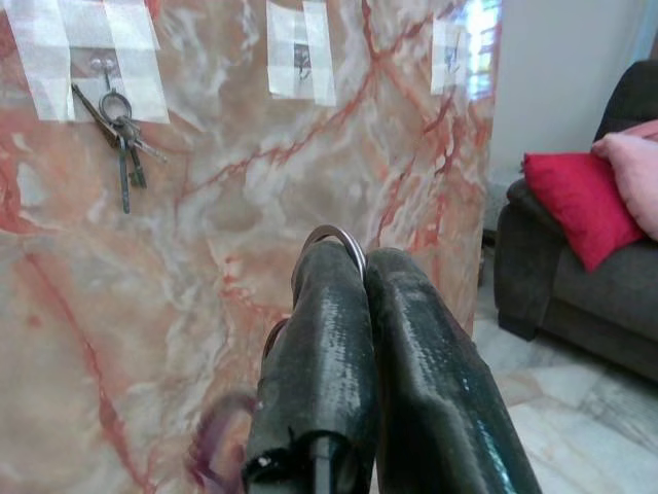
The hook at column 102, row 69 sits 0.330 m from the camera.
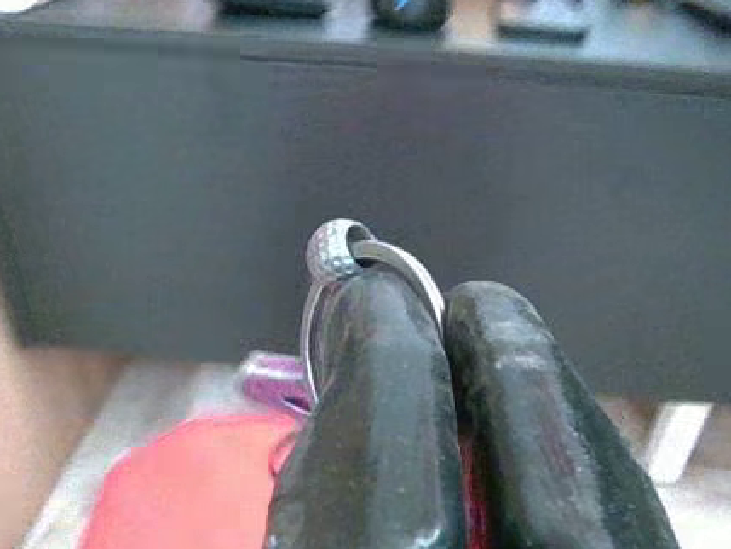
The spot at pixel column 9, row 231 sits 0.662 m from the camera.
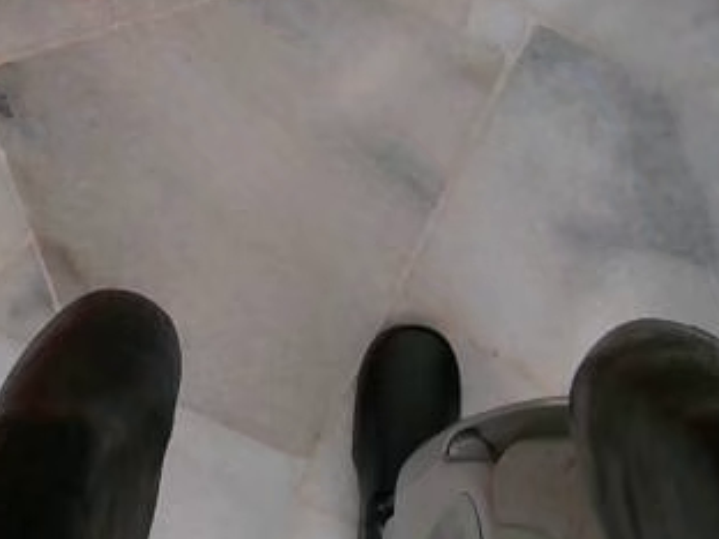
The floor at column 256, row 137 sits 0.648 m from the camera.
